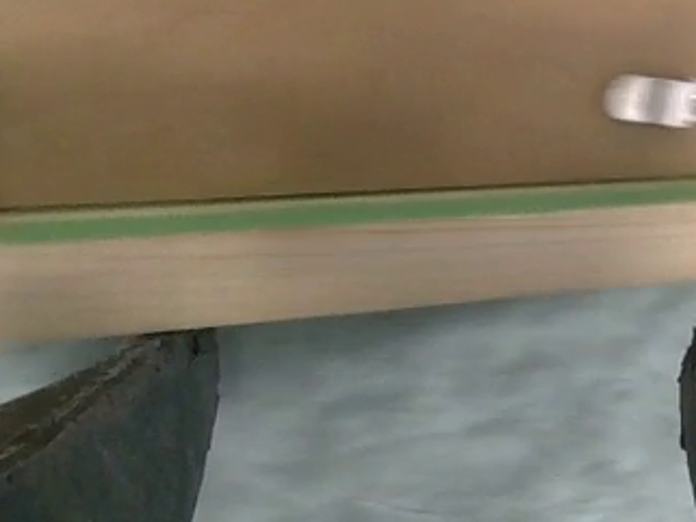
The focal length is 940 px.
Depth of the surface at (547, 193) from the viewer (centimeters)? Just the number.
14.8
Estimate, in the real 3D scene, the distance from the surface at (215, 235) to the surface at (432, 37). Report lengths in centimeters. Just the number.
4.2
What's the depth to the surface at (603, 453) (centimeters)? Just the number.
19.2
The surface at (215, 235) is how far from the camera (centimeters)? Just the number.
13.6
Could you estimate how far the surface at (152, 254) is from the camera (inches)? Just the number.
5.3
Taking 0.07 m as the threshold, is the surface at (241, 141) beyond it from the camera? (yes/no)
Yes
